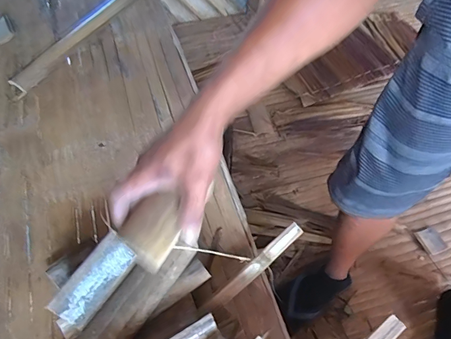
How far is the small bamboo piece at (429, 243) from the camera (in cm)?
106.1
